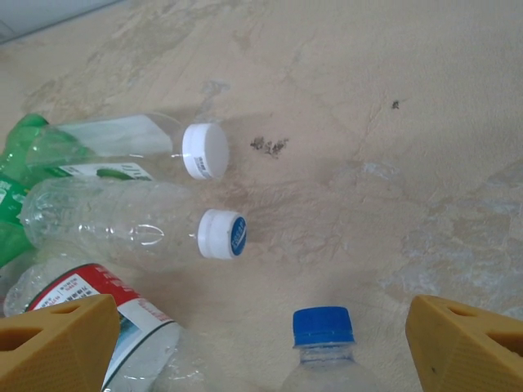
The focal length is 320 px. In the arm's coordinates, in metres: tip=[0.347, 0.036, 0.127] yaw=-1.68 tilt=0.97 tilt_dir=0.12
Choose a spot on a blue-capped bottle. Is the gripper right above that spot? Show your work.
Blue-capped bottle: pixel (324, 335)
Going straight down, the gripper lands at: (309, 328)
Error right in the image ≈ 0.006 m
Error up in the image ≈ -0.003 m
Image right, in the arm's axes = (cos(yaw), sin(yaw)) = (cos(-1.68), sin(-1.68)) = (-0.109, -0.994)
Image up, in the arm's axes = (-sin(yaw), cos(yaw)) = (0.994, -0.109)
Move = error right × image right + error up × image up = 0.006 × (-0.109, -0.994) + (-0.003) × (0.994, -0.109) = (-0.004, -0.006) m
New position = tip + move = (0.347, 0.036) + (-0.004, -0.006) = (0.343, 0.030) m
Length of the move = √((-0.004)² + (-0.006)²) = 0.007 m
Lined up (within 0.02 m)? 0.007 < 0.02, so yes
